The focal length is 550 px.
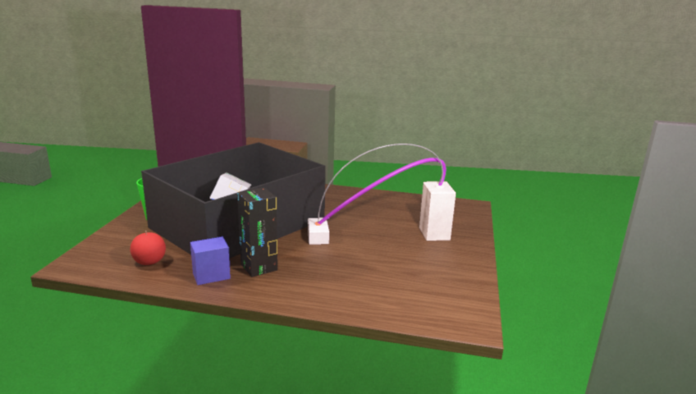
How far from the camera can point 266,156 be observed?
5.671 feet

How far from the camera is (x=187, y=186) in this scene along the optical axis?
1.587 m

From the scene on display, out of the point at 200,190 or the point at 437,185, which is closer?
the point at 437,185

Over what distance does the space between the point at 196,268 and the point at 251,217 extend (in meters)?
0.172

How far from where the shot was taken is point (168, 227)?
1447mm

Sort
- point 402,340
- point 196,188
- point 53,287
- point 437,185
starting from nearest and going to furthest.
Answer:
point 402,340
point 53,287
point 437,185
point 196,188

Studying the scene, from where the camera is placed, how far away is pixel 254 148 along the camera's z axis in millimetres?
1730

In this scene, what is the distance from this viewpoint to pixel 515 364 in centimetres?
226.7

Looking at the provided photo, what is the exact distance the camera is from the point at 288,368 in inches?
86.58

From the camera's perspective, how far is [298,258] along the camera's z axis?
1404mm

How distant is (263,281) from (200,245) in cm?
17.0

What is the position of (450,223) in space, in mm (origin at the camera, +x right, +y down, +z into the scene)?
(281, 73, 1503)

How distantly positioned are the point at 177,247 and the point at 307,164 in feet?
1.419

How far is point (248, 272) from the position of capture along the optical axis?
132.3 centimetres

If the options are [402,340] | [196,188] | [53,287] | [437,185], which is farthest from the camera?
[196,188]

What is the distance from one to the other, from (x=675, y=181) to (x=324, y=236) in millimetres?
1044

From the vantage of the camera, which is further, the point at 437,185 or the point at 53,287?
the point at 437,185

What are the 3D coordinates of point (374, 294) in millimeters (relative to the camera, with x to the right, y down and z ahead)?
(61, 224, 1260)

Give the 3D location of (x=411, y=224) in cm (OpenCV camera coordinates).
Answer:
(18.7, 8.1, 161.2)

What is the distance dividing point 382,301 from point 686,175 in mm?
1020

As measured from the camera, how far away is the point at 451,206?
1.483 m

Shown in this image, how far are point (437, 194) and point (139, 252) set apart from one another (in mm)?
766
